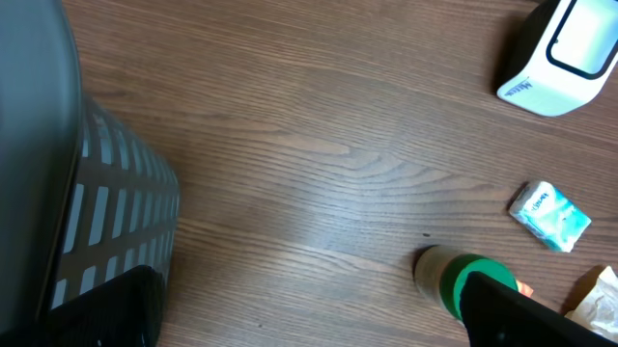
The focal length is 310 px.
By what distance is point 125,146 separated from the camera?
17.9cm

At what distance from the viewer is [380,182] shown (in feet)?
1.224

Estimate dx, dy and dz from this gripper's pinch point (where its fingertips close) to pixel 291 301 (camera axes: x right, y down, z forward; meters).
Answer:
(-0.021, 0.109, 0.256)

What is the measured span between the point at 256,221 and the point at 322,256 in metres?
0.085

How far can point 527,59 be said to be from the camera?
34.5 centimetres

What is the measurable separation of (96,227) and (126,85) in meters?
0.265

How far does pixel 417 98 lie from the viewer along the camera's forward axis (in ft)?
1.270

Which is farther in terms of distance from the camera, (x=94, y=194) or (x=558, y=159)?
(x=558, y=159)

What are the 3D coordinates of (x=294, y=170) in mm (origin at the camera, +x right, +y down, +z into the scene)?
(-18, -5, 364)

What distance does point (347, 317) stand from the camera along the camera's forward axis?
357 mm

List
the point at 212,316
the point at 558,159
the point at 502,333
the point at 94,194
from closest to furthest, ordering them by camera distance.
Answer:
the point at 502,333 < the point at 94,194 < the point at 212,316 < the point at 558,159

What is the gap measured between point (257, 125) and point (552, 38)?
0.334 m

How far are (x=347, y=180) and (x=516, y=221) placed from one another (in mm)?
220

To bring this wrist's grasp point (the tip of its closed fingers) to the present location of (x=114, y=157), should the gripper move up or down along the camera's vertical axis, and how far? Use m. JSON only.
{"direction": "up", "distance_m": 0.042}

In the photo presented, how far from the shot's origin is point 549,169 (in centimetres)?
39.8

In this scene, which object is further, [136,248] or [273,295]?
[273,295]

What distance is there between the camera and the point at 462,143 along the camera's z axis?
0.389 m

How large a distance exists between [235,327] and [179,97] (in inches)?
10.42

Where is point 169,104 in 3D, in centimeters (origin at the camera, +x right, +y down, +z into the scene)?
(-16.0, -7.9, 35.4)

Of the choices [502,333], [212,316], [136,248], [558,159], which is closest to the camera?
[502,333]

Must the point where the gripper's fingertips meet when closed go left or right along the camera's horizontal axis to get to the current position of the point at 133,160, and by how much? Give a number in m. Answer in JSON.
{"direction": "left", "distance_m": 0.108}

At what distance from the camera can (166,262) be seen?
311 mm

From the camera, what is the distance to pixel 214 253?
13.65 inches

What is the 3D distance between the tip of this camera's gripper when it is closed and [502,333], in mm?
52

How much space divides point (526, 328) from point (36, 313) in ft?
0.452

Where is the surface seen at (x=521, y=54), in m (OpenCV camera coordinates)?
(0.249, -0.141, 0.365)
